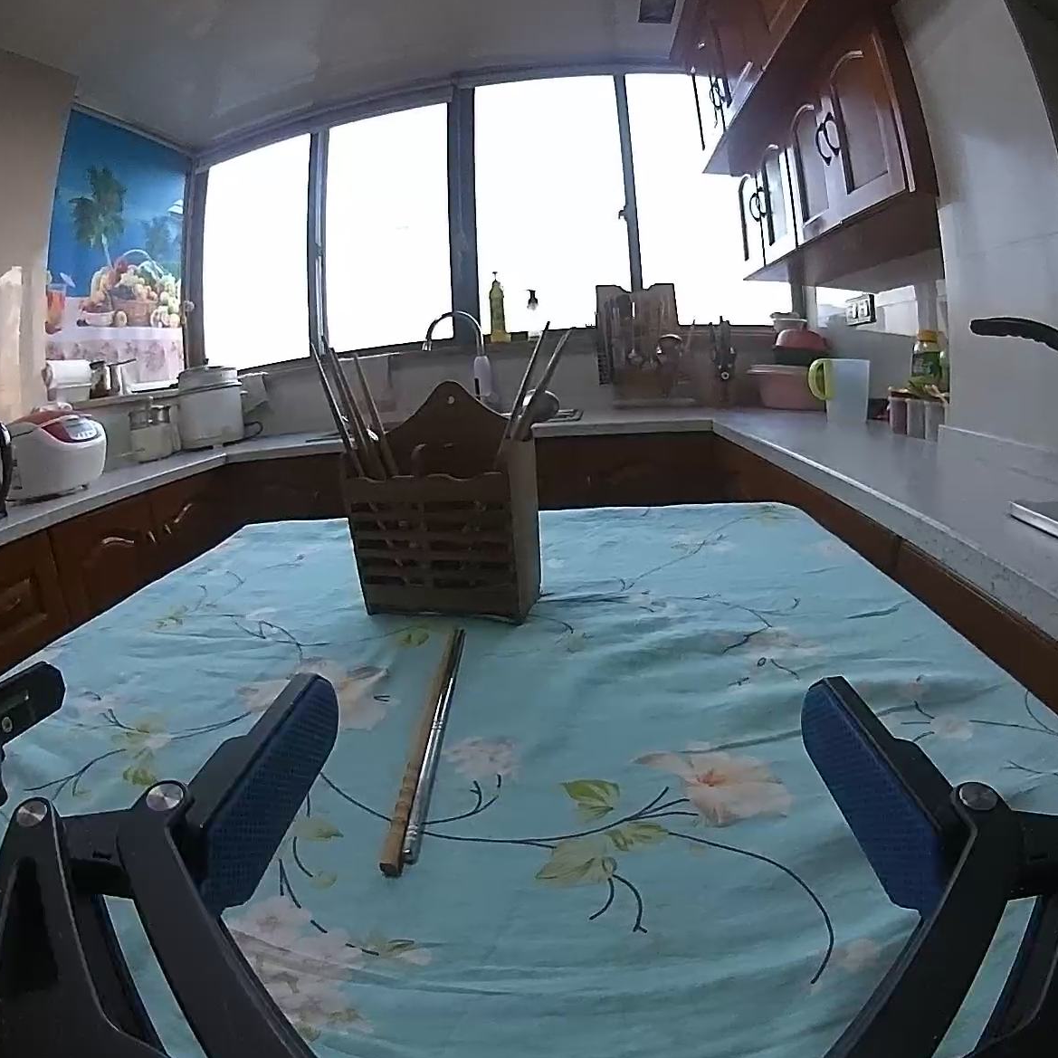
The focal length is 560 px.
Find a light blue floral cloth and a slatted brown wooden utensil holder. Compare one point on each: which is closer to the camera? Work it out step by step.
Light blue floral cloth: at (643, 881), depth ≈ 17.9 cm
Slatted brown wooden utensil holder: at (446, 538), depth ≈ 41.7 cm
Depths: 17.9 < 41.7
Closer to the camera: light blue floral cloth
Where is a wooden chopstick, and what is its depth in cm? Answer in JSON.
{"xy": [391, 861], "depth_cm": 18.8}
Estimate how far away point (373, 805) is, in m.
0.225
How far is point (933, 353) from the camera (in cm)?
104.1
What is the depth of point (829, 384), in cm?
121.3
